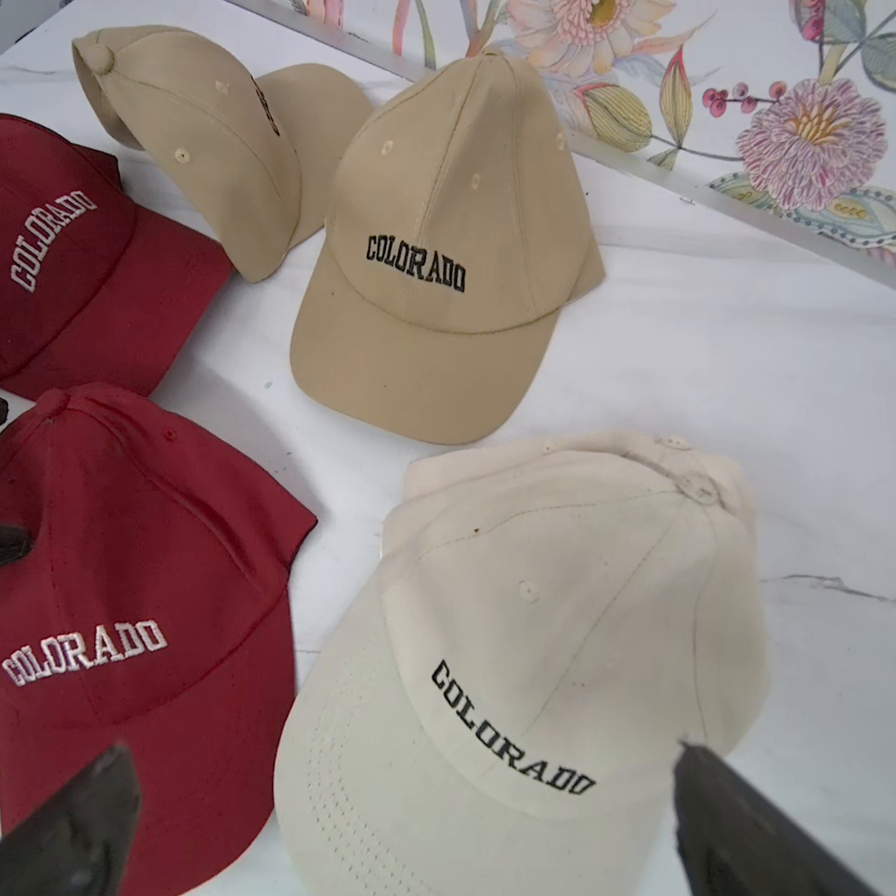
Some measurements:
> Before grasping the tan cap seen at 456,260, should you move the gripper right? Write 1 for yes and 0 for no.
1
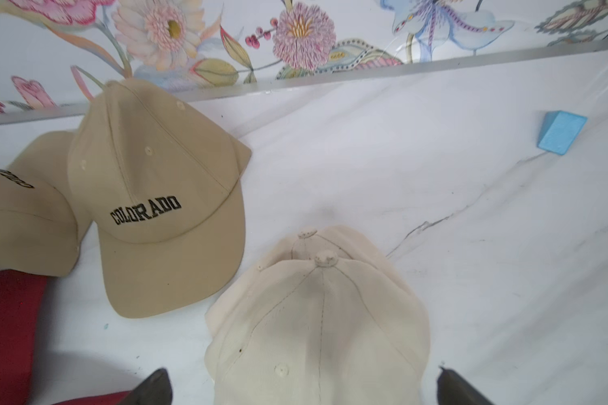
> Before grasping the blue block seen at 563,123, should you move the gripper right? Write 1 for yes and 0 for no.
1
